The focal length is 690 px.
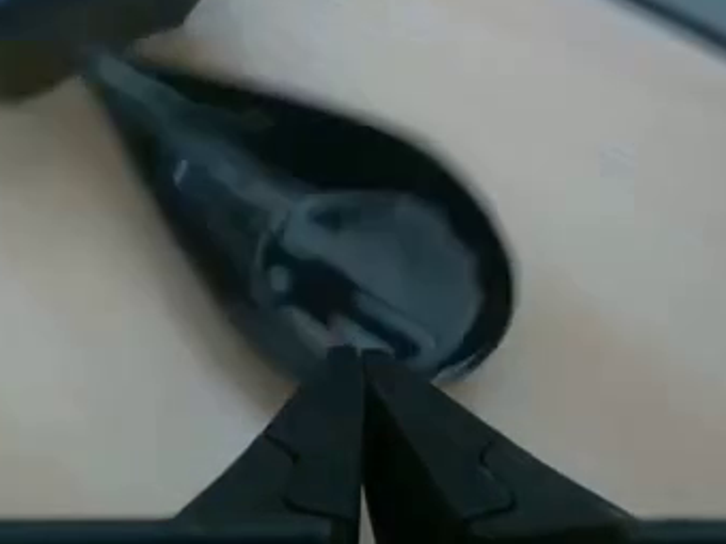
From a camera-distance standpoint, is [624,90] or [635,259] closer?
[635,259]

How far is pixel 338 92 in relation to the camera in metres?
0.350

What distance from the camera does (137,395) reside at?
26.7cm

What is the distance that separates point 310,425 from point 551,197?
0.902 feet

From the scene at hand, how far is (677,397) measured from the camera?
0.289 metres

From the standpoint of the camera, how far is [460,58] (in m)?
0.370

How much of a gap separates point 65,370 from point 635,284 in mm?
243

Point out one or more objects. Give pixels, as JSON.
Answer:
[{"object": "teardrop plate", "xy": [314, 254]}]

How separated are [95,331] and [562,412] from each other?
191mm

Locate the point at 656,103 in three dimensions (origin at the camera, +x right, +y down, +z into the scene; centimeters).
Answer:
(14.8, -8.6, 36.6)

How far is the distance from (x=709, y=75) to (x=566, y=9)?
0.271 feet

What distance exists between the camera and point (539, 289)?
307 millimetres

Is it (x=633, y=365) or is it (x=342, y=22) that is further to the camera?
(x=342, y=22)

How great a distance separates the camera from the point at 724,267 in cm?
32.0

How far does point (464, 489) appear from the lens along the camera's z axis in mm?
65

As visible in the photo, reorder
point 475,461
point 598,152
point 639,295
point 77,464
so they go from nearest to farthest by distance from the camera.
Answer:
point 475,461 < point 77,464 < point 639,295 < point 598,152

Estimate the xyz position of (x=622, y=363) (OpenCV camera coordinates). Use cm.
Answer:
(10.4, 3.7, 29.4)

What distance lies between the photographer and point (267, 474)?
2.58 inches
